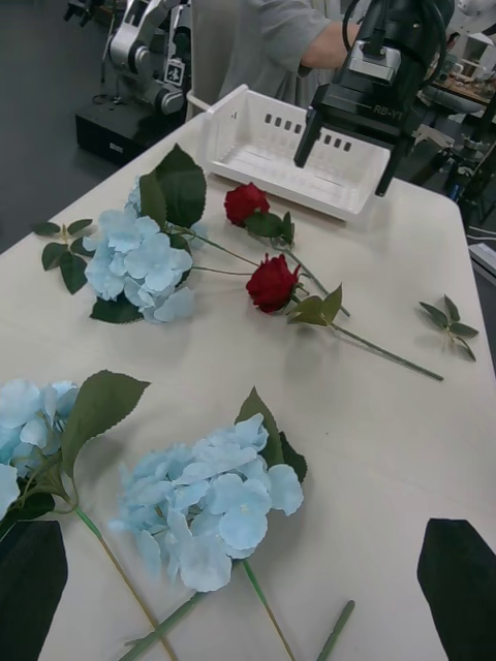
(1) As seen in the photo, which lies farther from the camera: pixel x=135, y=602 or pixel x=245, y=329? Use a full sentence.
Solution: Given pixel x=135, y=602 and pixel x=245, y=329, the farther one from the lens is pixel x=245, y=329.
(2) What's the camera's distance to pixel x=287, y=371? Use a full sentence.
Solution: The z-distance from the camera to pixel x=287, y=371 is 523 mm.
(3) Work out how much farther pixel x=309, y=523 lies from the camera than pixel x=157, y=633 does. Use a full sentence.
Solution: Measured from the camera, pixel x=309, y=523 sits behind pixel x=157, y=633 by 86 mm.
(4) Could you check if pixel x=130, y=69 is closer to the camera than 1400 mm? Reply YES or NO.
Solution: NO
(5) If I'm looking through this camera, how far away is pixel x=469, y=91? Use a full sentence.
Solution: The range from the camera to pixel x=469, y=91 is 2667 mm.
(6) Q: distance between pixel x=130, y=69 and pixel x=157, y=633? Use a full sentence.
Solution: The straight-line distance between pixel x=130, y=69 and pixel x=157, y=633 is 2286 mm.
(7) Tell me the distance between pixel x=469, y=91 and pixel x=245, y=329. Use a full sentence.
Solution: The distance separating pixel x=469, y=91 and pixel x=245, y=329 is roughly 3038 mm.
